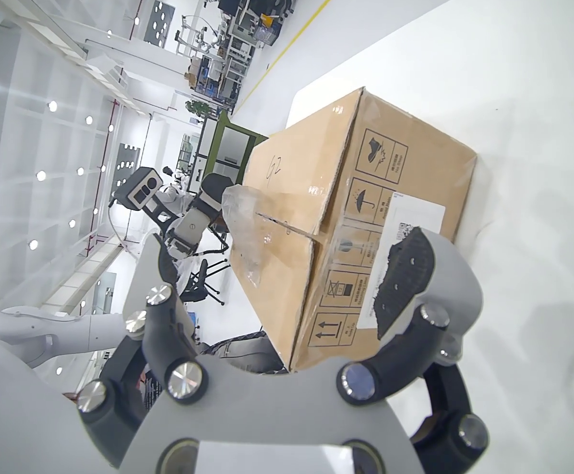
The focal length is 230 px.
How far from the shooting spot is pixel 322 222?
0.599 feet

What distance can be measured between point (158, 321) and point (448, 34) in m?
0.42

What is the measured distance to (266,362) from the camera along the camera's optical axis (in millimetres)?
966

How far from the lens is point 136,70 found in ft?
14.52

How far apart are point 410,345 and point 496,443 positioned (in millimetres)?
238

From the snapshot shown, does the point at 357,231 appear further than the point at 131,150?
No

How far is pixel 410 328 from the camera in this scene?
0.07m

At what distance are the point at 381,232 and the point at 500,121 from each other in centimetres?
17.3

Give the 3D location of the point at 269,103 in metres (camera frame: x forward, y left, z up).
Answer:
(2.902, 0.232, 1.784)

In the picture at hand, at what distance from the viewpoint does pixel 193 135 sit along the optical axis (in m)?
5.57

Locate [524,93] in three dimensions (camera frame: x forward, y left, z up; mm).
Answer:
(186, -227, 135)

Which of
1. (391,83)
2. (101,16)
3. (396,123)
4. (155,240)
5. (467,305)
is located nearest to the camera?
(467,305)

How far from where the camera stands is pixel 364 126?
0.16 m

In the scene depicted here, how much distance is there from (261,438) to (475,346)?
0.819ft

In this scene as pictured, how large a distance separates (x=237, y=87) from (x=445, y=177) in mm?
5599

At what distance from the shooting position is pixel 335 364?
0.06 meters

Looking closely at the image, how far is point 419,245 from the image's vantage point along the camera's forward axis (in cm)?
8.4

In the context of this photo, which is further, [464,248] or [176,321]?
[464,248]

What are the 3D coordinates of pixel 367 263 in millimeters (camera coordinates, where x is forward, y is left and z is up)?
(197, -70, -23)

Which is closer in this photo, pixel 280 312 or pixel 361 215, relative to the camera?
pixel 361 215

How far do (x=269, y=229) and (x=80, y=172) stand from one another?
7066 millimetres

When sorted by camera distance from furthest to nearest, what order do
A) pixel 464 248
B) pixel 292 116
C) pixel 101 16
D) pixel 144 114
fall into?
pixel 144 114, pixel 101 16, pixel 292 116, pixel 464 248

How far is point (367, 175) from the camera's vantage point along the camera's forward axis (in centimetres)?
17.4
